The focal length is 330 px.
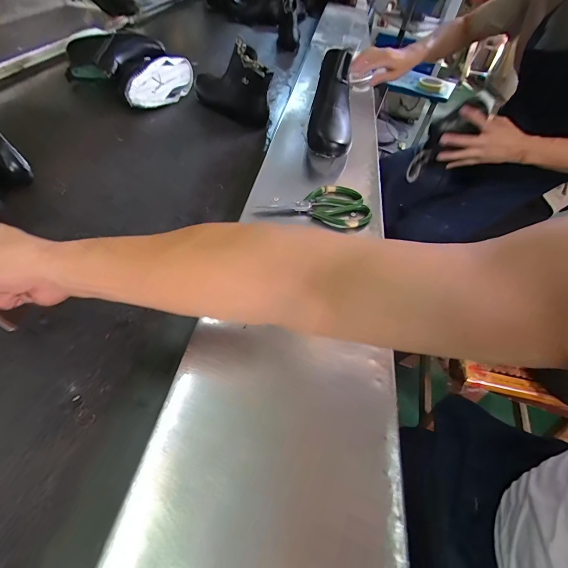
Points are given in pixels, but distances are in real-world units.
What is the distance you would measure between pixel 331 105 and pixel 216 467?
0.630 m

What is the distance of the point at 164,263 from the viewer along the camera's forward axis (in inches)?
11.56

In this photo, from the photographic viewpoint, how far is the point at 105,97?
2.635 feet

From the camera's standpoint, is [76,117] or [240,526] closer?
[240,526]

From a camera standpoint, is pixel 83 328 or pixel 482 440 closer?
pixel 83 328

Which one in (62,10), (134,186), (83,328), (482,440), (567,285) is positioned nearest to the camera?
(567,285)

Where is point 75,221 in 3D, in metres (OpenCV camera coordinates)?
(-0.318, -0.096, 0.495)

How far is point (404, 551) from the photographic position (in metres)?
0.253

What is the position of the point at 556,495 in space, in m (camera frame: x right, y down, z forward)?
(0.257, 0.200, 0.307)

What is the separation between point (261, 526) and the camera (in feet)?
0.860

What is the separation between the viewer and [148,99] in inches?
29.06

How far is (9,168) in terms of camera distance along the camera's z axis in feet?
1.596

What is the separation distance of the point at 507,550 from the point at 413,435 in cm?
18.0

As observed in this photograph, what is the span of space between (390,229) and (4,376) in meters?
0.778

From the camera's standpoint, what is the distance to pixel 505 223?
2.689ft

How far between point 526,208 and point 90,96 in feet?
3.626

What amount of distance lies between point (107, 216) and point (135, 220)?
43 millimetres

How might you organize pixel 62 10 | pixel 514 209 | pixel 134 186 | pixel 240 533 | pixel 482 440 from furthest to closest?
pixel 62 10
pixel 514 209
pixel 134 186
pixel 482 440
pixel 240 533

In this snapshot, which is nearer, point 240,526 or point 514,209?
point 240,526

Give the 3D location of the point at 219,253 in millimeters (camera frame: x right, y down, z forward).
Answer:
(-56, -27, 284)

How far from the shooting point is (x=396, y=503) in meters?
0.275

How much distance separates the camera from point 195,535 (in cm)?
24.8

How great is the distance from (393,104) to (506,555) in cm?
203.9
